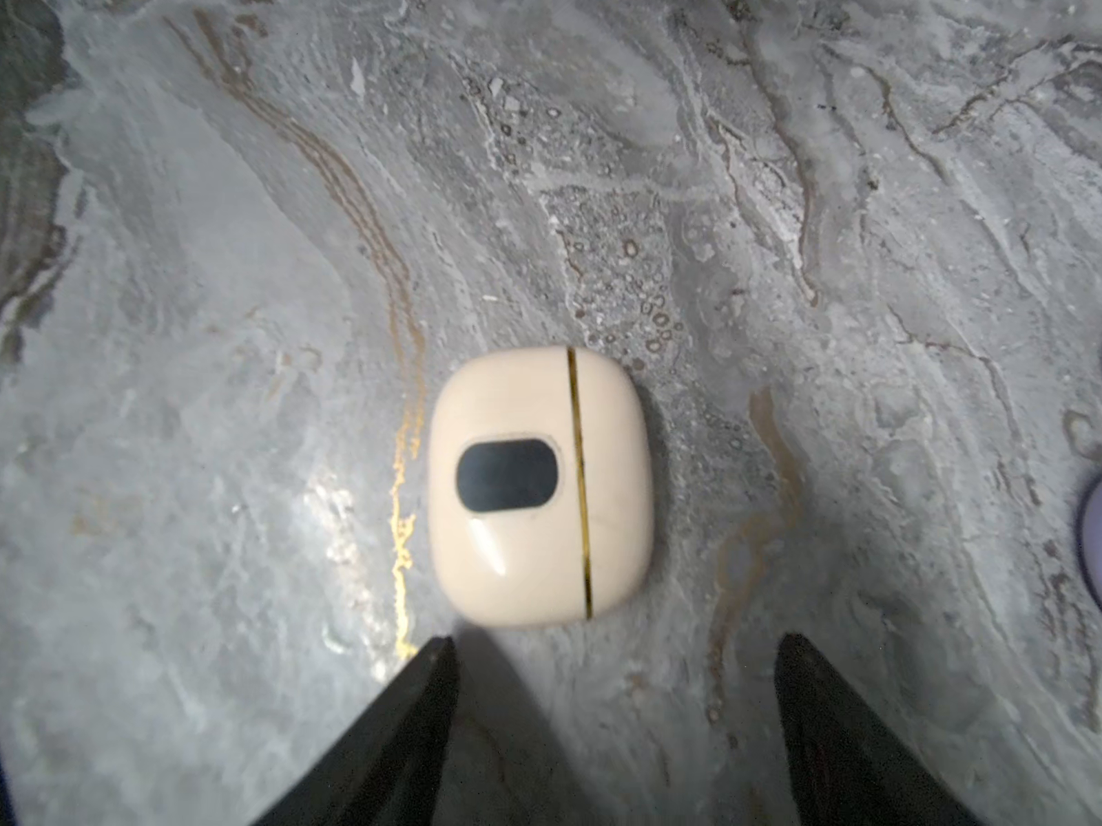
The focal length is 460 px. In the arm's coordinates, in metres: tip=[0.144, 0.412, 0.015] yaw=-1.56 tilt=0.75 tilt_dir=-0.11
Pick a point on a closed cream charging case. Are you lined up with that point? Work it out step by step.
Closed cream charging case: at (538, 486)
Going straight down, the gripper lands at: (608, 655)
Offset right in the picture ≈ -0.017 m
Offset up in the picture ≈ 0.032 m
Picture right, in the arm's axes = (cos(yaw), sin(yaw)) = (cos(-1.56), sin(-1.56)) = (0.011, -1.000)
Picture up, in the arm's axes = (-sin(yaw), cos(yaw)) = (1.000, 0.011)
Move = offset right * picture right + offset up * picture up = -0.017 * (0.011, -1.000) + 0.032 * (1.000, 0.011) = (0.032, 0.017) m
New position = tip + move = (0.144, 0.412) + (0.032, 0.017) = (0.176, 0.429) m
Distance to move = sqrt(0.032^2 + 0.017^2) = 0.036 m
Lined up (within 0.02 m)? 0.036 >= 0.02, so no
